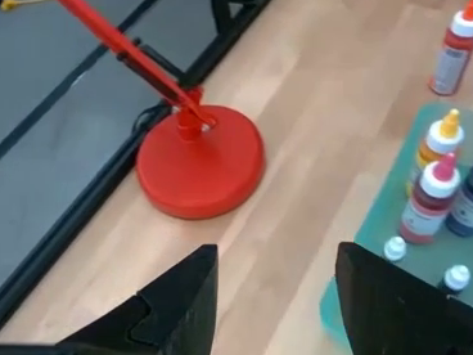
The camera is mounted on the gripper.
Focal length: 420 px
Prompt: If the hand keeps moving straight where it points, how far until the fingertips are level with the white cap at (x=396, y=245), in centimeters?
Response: 23.4 centimeters

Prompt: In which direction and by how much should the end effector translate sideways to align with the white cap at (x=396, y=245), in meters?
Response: right by 0.124 meters

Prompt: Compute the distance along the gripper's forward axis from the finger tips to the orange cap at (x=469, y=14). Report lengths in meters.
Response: 0.368 meters

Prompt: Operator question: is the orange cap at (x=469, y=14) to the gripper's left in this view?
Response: no

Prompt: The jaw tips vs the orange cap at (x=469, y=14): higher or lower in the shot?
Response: lower

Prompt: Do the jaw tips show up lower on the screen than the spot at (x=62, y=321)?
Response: no

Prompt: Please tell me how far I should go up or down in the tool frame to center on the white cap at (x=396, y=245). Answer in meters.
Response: down by 0.116 meters

